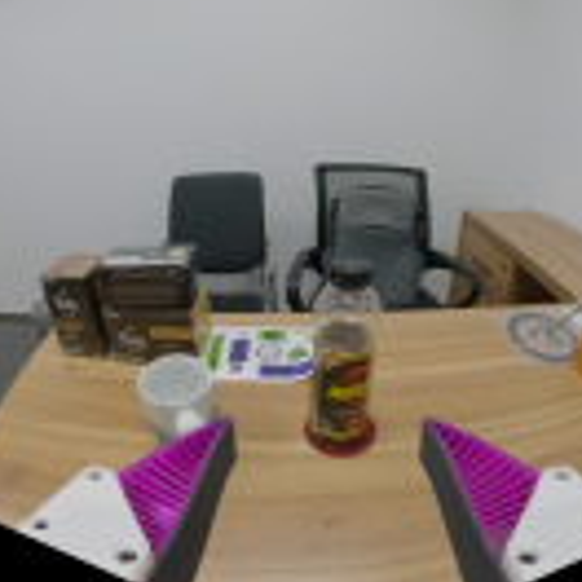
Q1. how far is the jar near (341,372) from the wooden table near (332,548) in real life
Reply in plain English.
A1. A string stretched from the wooden table near (332,548) to the jar near (341,372) would measure 0.184 m.

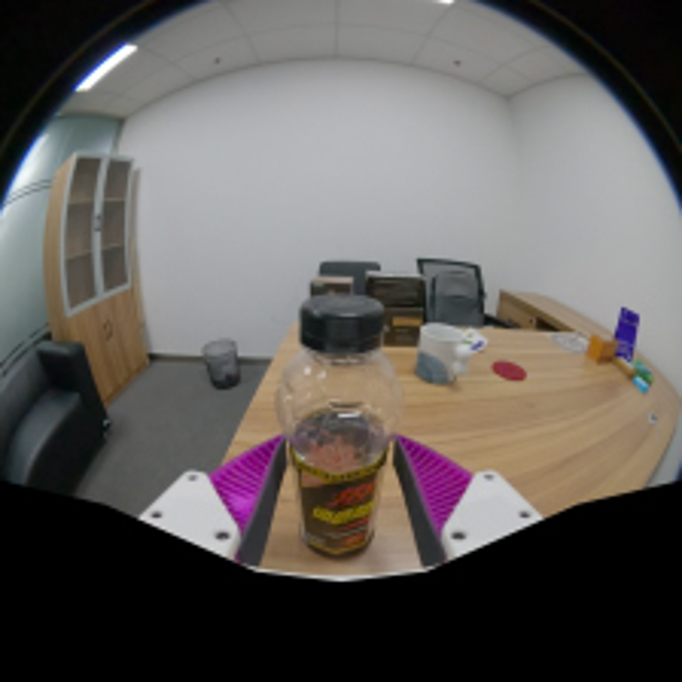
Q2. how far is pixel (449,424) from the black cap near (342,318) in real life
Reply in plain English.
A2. A string stretched from the black cap near (342,318) to pixel (449,424) would measure 0.345 m.

